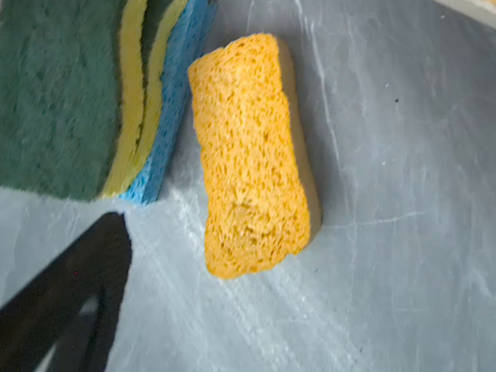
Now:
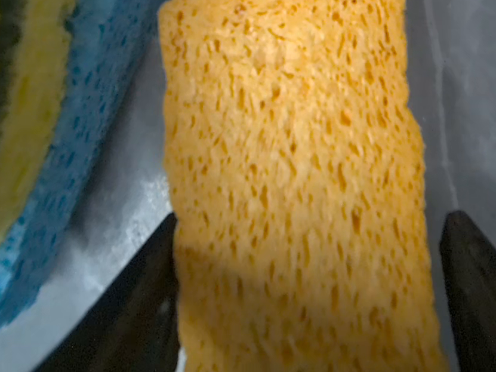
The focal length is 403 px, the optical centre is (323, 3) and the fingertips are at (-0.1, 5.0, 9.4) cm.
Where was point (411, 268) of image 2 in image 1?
[286, 151]
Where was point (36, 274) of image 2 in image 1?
[156, 183]
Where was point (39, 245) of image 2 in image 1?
[156, 168]
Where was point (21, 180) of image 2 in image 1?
[150, 137]
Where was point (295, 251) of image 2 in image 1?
[243, 151]
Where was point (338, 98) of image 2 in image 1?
[255, 91]
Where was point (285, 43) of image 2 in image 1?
[235, 74]
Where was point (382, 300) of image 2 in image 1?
[276, 164]
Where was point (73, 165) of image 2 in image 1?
[166, 136]
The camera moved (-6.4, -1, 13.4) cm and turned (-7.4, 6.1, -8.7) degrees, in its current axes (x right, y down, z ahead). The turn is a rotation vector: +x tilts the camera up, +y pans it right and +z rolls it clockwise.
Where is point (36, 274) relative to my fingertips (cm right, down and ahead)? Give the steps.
Match in image 1: (156, 183)
Lens distortion: small
With the camera's turn undone = (156, 183) rotated by (7.4, -6.1, 8.7) degrees = (90, 101)
Parallax in y = 101 - 274 = -173 px
Pixels from centre = 101 - 3 = 98 px
Depth = (focal length × move down - pixels from centre × move ahead) / parallax = (403 × (-1) - 98 × 13.4) / (-173) = (-403 - 1313.2) / (-173) = -1716.2 / (-173) = 9.9 cm
Right of the camera ≈ -7.0 cm
Down from the camera ≈ 6.2 cm
Offset = (right, down, depth) - fingertips = (-7.0, 6.2, 9.9) - (-0.1, 5.0, 9.4) = (-6.9, 1.2, 0.5) cm
Would closing now pinch that exact spot? no
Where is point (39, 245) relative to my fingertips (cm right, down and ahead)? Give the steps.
Match in image 1: (156, 168)
Lens distortion: small
With the camera's turn undone = (156, 168) rotated by (7.4, -6.1, 8.7) degrees = (91, 87)
Parallax in y = 87 - 245 = -158 px
Pixels from centre = 87 - 3 = 84 px
Depth = (focal length × move down - pixels from centre × move ahead) / parallax = (403 × (-1) - 84 × 13.4) / (-158) = (-403 - 1125.6) / (-158) = -1528.6 / (-158) = 9.7 cm
Right of the camera ≈ -6.8 cm
Down from the camera ≈ 5.5 cm
Offset = (right, down, depth) - fingertips = (-6.8, 5.5, 9.7) - (-0.1, 5.0, 9.4) = (-6.7, 0.5, 0.3) cm
Would closing now pinch that exact spot? no
